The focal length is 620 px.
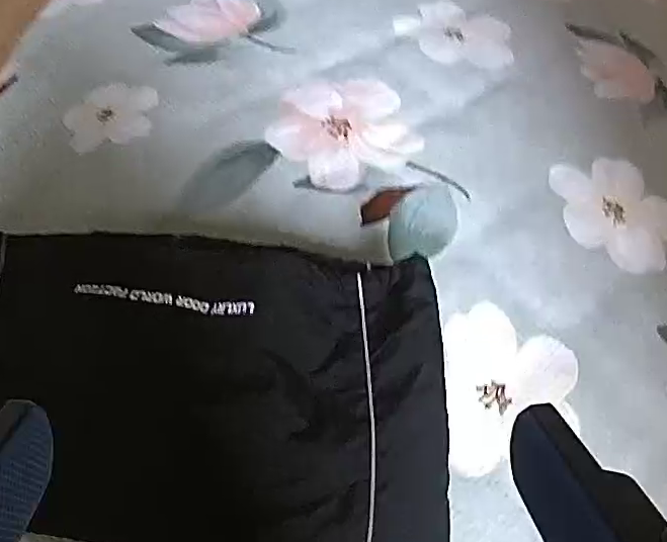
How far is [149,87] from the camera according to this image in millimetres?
866

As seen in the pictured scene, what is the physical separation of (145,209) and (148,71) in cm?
27.8

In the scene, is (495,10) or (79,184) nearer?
(79,184)

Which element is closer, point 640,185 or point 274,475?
point 274,475

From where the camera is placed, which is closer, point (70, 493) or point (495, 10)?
point (70, 493)

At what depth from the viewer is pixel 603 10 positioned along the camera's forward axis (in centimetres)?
110.3

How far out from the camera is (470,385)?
2.122 ft

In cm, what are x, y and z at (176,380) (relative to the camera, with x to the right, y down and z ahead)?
(-13.9, 9.9, 54.0)

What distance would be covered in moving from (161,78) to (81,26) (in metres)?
0.233

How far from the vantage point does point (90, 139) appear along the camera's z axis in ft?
2.636

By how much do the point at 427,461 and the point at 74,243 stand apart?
39.8cm

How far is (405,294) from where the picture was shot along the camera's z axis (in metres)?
0.600

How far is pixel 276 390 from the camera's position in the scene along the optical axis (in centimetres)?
54.7

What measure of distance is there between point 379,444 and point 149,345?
0.735 feet

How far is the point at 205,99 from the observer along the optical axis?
0.853 m

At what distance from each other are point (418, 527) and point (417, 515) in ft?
0.037

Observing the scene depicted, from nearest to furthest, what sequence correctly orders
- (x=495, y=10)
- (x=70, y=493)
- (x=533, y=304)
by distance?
(x=70, y=493), (x=533, y=304), (x=495, y=10)

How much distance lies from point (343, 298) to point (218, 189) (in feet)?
0.849

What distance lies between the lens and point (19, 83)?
34.30 inches

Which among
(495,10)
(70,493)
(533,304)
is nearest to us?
(70,493)

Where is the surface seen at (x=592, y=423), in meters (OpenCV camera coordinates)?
(0.286, 0.169, 0.634)

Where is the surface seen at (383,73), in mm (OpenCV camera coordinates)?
(77, -297, 910)

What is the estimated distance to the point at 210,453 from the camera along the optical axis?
1.702ft
